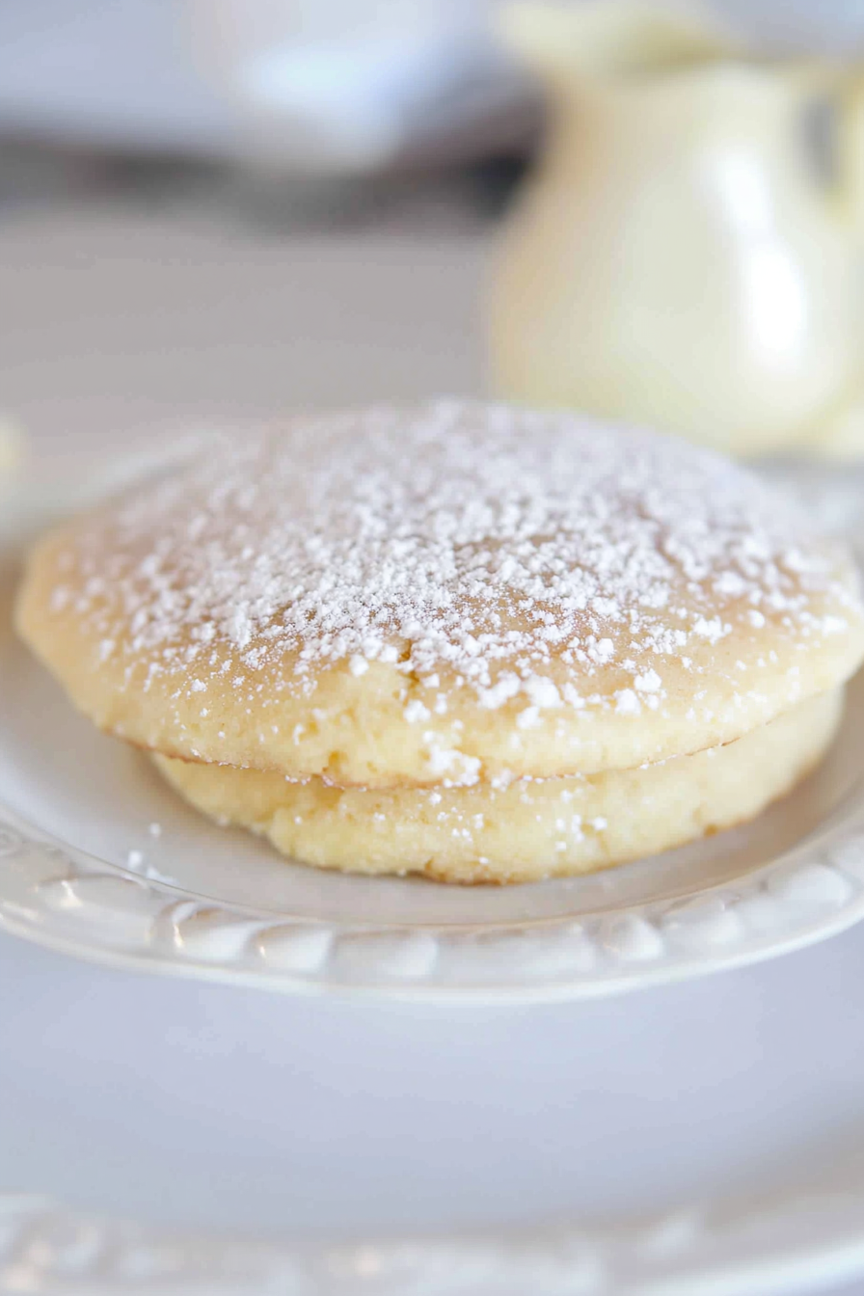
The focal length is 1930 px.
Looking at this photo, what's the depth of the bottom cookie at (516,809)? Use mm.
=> Around 179 mm.
